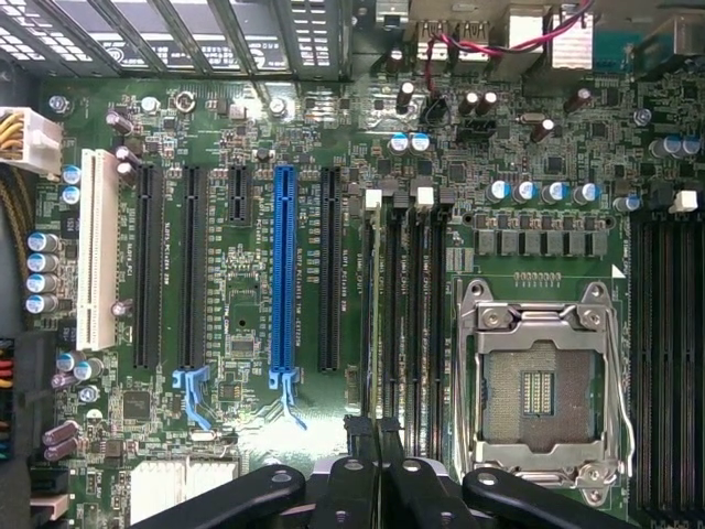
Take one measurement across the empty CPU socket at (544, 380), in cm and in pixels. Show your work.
Physical size ≈ 8.2 cm
Opposite edges: (535, 301), (556, 481)
Size in the image = √((556 - 535)² + (481 - 301)²) = 181 px
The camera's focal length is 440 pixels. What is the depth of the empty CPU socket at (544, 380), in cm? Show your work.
Depth = focal length × physical size / size in the image = 440 × 8.2 / 181 = 19.9 cm
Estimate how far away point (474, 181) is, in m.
0.200
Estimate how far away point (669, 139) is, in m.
0.195
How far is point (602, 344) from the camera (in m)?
0.193
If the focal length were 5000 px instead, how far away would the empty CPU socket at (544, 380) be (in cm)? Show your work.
Depth = focal length × physical size / size in the image = 5000 × 8.2 / 181 = 226.5 cm
